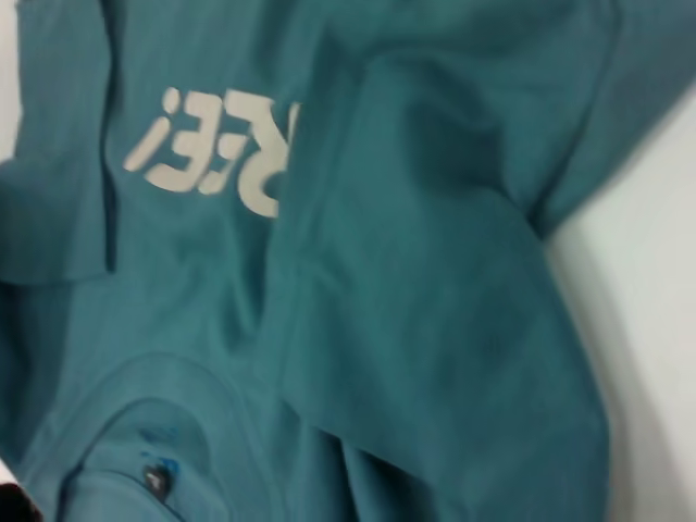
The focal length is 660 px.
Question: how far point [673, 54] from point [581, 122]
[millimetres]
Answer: A straight line from point [673, 54] to point [581, 122] would be 31 millimetres long.

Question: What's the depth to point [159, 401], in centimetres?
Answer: The camera is separated from point [159, 401] by 34.0 centimetres.

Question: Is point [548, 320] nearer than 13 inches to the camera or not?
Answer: yes

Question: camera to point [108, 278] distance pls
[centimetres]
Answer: Relative to the camera, point [108, 278] sits at a depth of 38.4 centimetres.

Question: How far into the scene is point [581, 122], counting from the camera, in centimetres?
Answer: From the lens, point [581, 122] is about 20.8 centimetres away.

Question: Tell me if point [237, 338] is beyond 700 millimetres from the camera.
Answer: no

